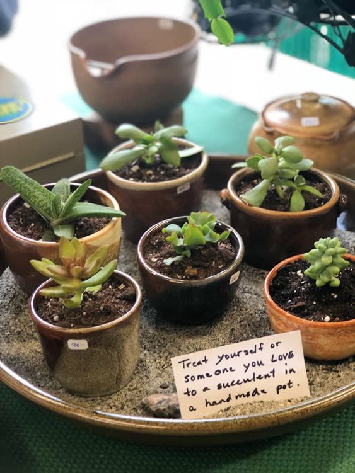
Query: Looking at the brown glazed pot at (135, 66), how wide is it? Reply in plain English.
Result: The true width of the brown glazed pot at (135, 66) is 15.1 centimetres.
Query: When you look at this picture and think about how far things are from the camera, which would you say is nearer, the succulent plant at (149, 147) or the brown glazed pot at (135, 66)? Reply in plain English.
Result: In the depth comparison of the succulent plant at (149, 147) and the brown glazed pot at (135, 66), the closer one is the succulent plant.
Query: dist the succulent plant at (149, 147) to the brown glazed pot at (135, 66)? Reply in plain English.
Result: The succulent plant at (149, 147) and the brown glazed pot at (135, 66) are 16.6 centimetres apart.
